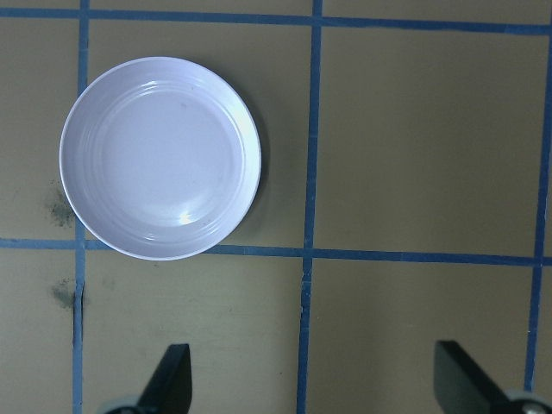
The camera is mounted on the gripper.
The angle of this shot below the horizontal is 87 degrees.
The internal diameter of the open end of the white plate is 18.7 cm.
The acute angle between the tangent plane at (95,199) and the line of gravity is 56 degrees.
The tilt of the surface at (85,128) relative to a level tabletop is 36 degrees.
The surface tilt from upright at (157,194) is 89 degrees.
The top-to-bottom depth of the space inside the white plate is 2.3 cm.
